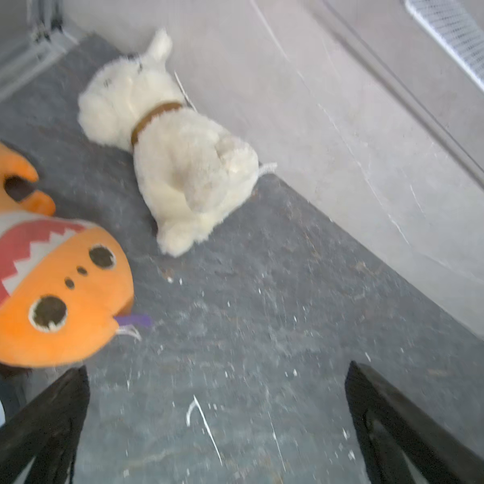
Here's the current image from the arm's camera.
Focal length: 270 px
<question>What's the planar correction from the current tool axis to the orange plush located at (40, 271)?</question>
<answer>Left: 128 millimeters, down: 24 millimeters.</answer>
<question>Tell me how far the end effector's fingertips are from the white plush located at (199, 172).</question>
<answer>207 millimeters.</answer>
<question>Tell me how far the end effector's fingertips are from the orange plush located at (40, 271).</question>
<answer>164 millimeters.</answer>
